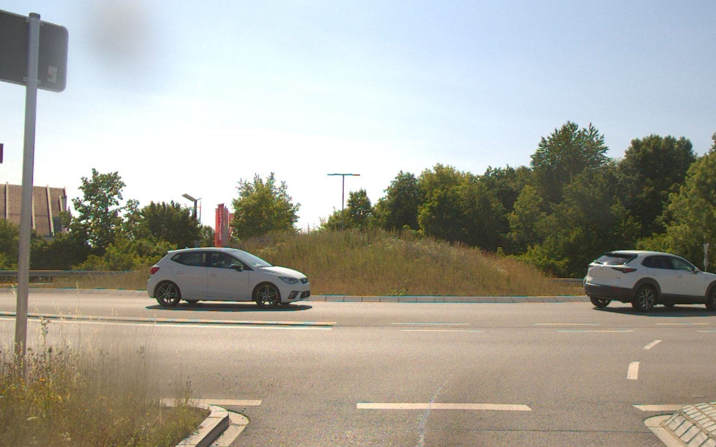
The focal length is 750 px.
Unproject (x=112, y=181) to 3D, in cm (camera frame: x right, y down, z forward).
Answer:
(-2122, -342, 6573)

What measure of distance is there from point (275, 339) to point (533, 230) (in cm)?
5312

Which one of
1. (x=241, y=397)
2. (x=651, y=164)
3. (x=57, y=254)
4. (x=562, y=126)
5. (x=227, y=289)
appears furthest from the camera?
(x=562, y=126)

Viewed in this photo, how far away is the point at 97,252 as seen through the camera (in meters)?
63.2

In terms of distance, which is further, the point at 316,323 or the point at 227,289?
the point at 227,289

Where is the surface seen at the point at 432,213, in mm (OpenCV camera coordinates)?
(7241, -960, 72570)

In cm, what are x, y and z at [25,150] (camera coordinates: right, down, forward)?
(-246, -52, 566)

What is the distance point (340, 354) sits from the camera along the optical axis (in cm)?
1025

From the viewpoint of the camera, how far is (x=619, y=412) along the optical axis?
6.66 m

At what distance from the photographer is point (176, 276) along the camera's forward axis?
1869cm

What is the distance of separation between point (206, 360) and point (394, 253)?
823 inches

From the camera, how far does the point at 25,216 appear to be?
565 cm

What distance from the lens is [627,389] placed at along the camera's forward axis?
304 inches

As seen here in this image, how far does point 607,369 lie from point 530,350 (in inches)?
76.5

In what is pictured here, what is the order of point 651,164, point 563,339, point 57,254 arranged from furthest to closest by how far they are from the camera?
point 651,164 > point 57,254 > point 563,339

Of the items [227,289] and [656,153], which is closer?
[227,289]

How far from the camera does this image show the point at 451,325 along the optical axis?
14.2 metres

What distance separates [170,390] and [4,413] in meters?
2.86

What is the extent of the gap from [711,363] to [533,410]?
14.1ft

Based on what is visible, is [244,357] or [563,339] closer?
[244,357]

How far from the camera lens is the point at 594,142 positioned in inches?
2908

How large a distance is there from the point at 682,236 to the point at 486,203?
27115 millimetres

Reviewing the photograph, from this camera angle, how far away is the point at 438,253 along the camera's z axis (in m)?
29.2
